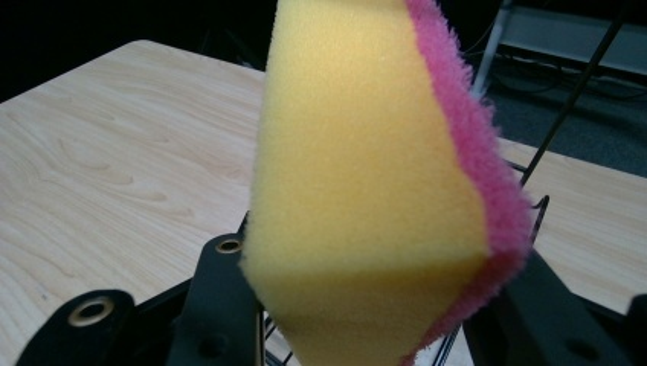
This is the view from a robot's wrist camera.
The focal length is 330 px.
Distance of point (25,102) from the lens?

The camera sees point (25,102) at a depth of 0.453 m.

Need depth of point (569,304) from the camera.

Point (569,304) is at a depth of 0.057 m.

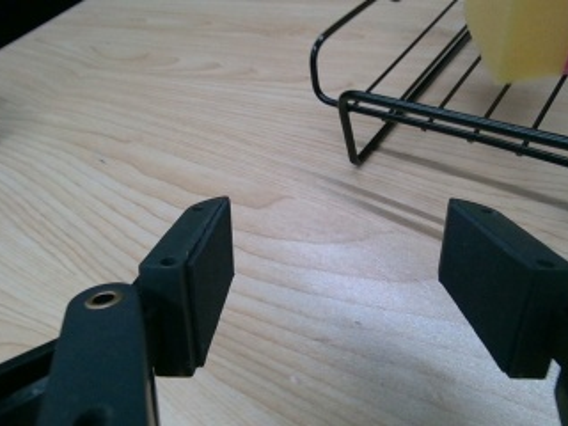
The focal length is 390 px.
Distance of point (551,109) from the lens?

The camera sees point (551,109) at a depth of 0.183 m.

Need depth of point (410,103) from the camera.

Point (410,103) is at a depth of 0.139 m.

